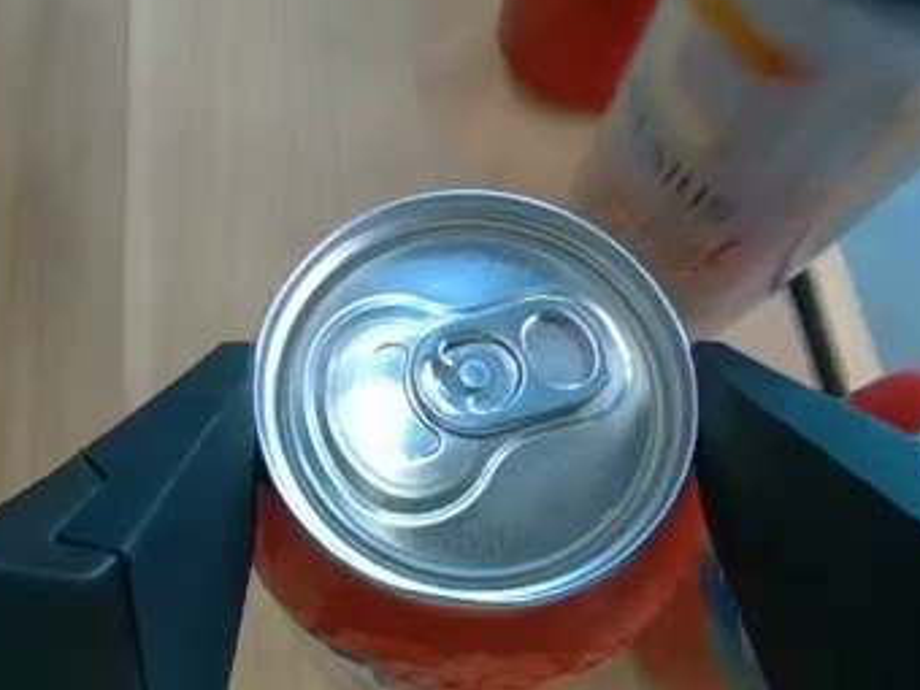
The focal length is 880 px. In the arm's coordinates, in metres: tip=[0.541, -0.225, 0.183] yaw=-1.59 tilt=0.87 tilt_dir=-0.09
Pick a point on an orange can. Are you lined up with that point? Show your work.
Orange can: at (480, 450)
Spot straight below the gripper: (495, 377)
Offset right in the picture ~ -0.004 m
Offset up in the picture ~ -0.012 m
Picture right, in the arm's axes = (cos(yaw), sin(yaw)) = (cos(-1.59), sin(-1.59)) = (-0.019, -1.000)
Picture up, in the arm's axes = (-sin(yaw), cos(yaw)) = (1.000, -0.019)
Move = offset right * picture right + offset up * picture up = -0.004 * (-0.019, -1.000) + (-0.012) * (1.000, -0.019) = (-0.012, 0.004) m
New position = tip + move = (0.541, -0.225) + (-0.012, 0.004) = (0.529, -0.221) m
Distance to move = sqrt((-0.012)**2 + 0.004**2) = 0.013 m
Lined up (within 0.02 m)? 0.013 < 0.02, so yes
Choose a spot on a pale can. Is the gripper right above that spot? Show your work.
Pale can: at (826, 12)
Spot straight below the gripper: (495, 377)
Offset right in the picture ~ 0.045 m
Offset up in the picture ~ 0.048 m
Picture right, in the arm's axes = (cos(yaw), sin(yaw)) = (cos(-1.59), sin(-1.59)) = (-0.019, -1.000)
Picture up, in the arm's axes = (-sin(yaw), cos(yaw)) = (1.000, -0.019)
Move = offset right * picture right + offset up * picture up = 0.045 * (-0.019, -1.000) + 0.048 * (1.000, -0.019) = (0.047, -0.046) m
New position = tip + move = (0.541, -0.225) + (0.047, -0.046) = (0.588, -0.271) m
Distance to move = sqrt(0.047**2 + (-0.046)**2) = 0.066 m
Lined up (within 0.02 m)? 0.066 >= 0.02, so no
